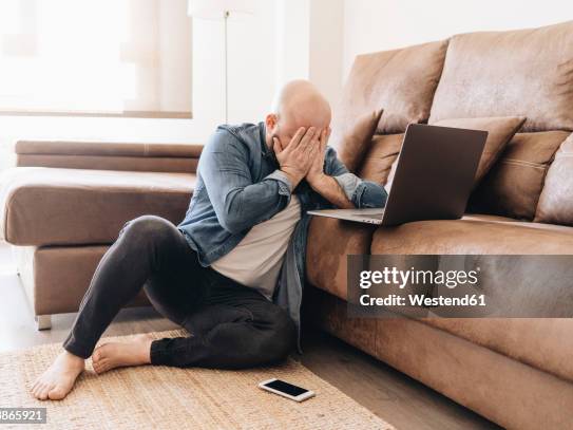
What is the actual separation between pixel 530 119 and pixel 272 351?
1.06 meters

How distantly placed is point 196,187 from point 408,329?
71 centimetres

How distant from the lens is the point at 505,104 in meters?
1.94

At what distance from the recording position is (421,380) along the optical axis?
1459 mm

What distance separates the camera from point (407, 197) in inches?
54.5

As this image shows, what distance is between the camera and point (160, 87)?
4.23 m

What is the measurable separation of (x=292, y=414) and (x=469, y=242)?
1.77 feet

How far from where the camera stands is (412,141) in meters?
1.29

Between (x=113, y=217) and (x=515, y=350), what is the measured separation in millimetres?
1368

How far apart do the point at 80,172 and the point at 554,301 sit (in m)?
1.91

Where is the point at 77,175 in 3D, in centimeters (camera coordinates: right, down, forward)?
(-77, -14, 225)

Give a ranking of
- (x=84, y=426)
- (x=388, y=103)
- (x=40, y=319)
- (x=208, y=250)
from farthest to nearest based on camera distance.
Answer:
(x=388, y=103)
(x=40, y=319)
(x=208, y=250)
(x=84, y=426)

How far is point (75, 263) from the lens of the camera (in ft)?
6.47

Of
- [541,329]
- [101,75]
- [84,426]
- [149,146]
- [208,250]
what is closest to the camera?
[541,329]

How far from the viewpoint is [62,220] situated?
1940 millimetres

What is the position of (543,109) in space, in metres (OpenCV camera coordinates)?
(0.78, -0.32, 1.83)

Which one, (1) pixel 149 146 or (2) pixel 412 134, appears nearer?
(2) pixel 412 134

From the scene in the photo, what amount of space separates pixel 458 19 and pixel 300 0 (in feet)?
4.11

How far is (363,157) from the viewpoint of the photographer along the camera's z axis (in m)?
2.28

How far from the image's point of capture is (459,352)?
1.33 metres

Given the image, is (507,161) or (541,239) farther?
(507,161)

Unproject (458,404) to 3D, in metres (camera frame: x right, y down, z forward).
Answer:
(0.42, 0.46, 1.47)

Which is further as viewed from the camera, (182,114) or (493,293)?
(182,114)
